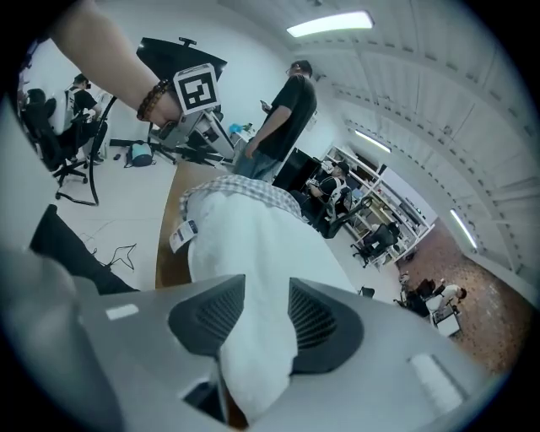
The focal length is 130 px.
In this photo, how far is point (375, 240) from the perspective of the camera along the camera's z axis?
2108 mm

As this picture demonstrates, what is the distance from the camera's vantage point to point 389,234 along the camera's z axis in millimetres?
1937

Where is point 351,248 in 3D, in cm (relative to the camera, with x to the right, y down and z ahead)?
(180.4, 85.1, 256.9)

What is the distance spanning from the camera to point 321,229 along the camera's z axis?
163.3cm

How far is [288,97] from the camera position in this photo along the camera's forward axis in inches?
26.38

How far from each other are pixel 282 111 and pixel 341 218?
1295mm

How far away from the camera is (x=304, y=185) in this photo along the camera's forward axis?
2.115m

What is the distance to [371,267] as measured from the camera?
2.398 m

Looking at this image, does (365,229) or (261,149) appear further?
(365,229)

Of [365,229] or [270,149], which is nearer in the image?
[270,149]

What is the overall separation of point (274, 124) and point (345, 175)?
1.213 m

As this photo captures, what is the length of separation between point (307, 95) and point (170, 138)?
0.940m

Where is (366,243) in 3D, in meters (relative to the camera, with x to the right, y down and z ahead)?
(1.942, 0.667, 2.234)

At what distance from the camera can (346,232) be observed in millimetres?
3091

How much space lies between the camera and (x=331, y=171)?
2241 mm

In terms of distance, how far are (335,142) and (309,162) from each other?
7.531 feet
